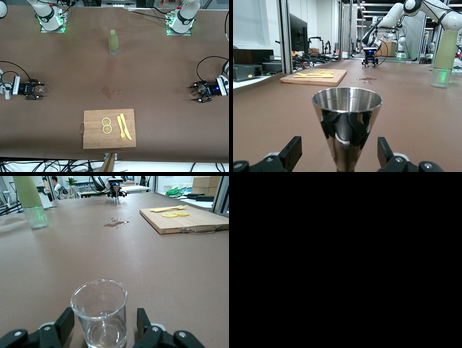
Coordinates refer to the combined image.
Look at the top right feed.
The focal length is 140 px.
### Give the two-axis move, ignoring depth, that centers the gripper on the cup at (x=347, y=114). Measure in centimetres.
0.9 right / 5.6 up

